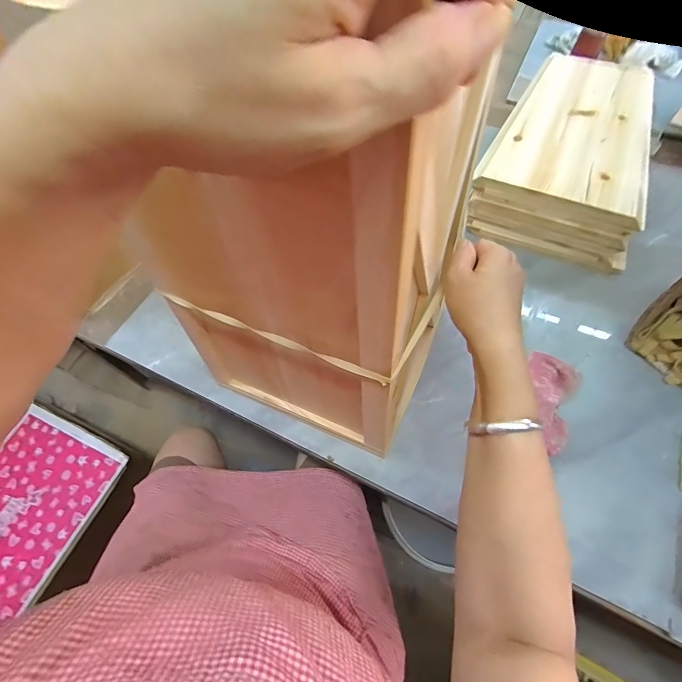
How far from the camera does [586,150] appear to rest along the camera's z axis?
23.06 inches

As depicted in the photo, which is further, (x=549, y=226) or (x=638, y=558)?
(x=549, y=226)

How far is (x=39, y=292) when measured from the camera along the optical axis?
15.3 cm

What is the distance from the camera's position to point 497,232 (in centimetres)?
62.2

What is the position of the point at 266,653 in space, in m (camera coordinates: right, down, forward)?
(-0.038, 0.159, 0.185)

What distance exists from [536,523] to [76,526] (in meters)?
0.802

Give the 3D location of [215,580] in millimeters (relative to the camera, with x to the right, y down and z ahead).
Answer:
(-86, 164, 248)

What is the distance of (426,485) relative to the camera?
0.441m

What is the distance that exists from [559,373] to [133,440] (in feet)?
4.158

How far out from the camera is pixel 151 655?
17.9cm

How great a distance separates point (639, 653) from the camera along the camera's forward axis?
2.725 feet

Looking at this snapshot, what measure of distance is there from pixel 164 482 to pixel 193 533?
0.352ft

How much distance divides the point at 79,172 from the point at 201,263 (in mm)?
185

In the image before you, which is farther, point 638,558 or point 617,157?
point 617,157

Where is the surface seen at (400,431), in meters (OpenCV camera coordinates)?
(0.079, 0.121, 0.486)

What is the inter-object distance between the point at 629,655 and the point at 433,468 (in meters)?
0.868

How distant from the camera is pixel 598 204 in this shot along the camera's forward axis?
1.732ft

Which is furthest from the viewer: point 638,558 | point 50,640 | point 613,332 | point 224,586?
point 613,332

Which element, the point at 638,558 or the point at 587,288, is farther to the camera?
the point at 587,288

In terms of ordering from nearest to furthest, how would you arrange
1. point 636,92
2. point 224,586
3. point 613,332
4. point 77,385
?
point 224,586
point 613,332
point 636,92
point 77,385

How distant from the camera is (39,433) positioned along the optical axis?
2.550 feet

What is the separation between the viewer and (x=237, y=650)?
184mm

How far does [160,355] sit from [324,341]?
370 millimetres
